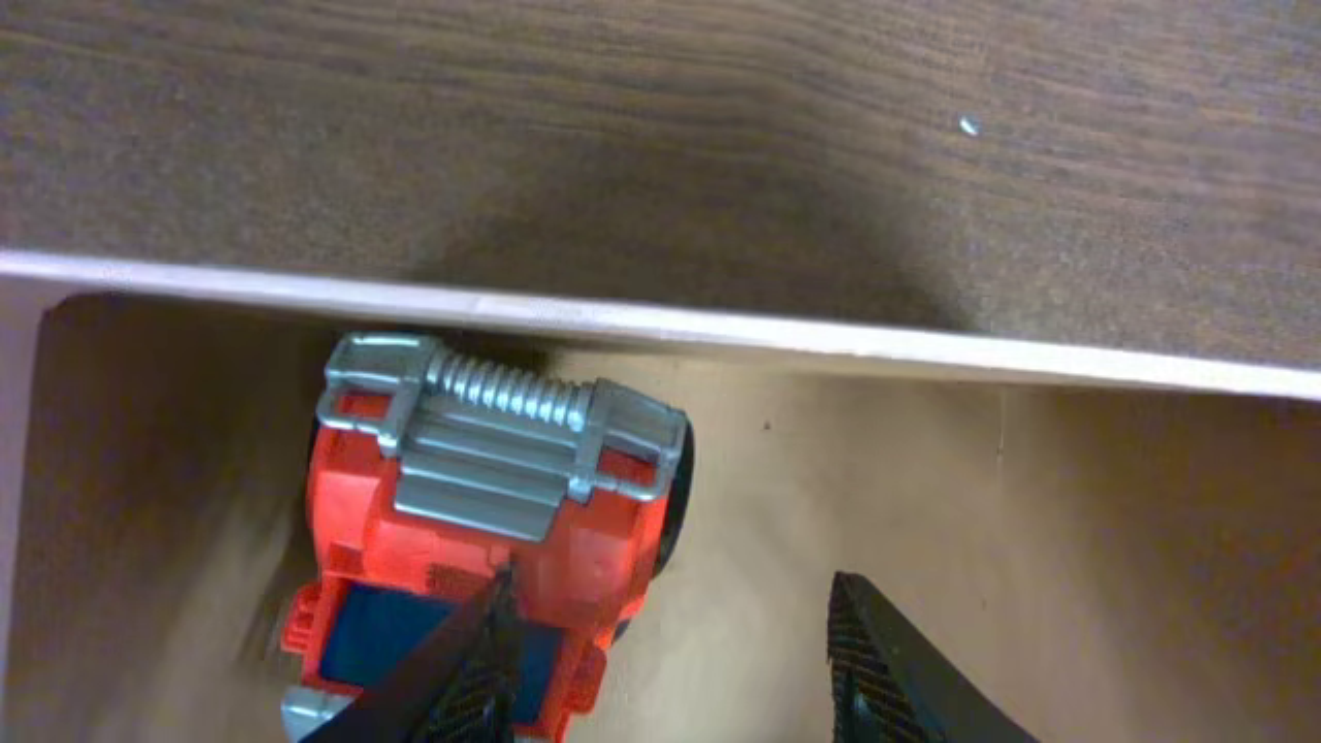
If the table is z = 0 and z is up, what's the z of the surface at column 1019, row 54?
It's 0 millimetres up.

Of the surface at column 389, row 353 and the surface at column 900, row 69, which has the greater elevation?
It's the surface at column 389, row 353.

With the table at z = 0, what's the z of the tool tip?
I'd estimate 85 millimetres.

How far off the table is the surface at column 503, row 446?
Its height is 71 millimetres.

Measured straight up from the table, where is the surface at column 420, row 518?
Its height is 75 millimetres.

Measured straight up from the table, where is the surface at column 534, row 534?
It's 73 millimetres up.

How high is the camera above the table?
It's 180 millimetres up.

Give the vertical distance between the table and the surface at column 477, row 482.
It's 73 millimetres up.

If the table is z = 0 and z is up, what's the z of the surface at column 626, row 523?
Its height is 73 millimetres.

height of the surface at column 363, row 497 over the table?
Its height is 73 millimetres.

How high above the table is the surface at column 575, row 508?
It's 73 millimetres up.

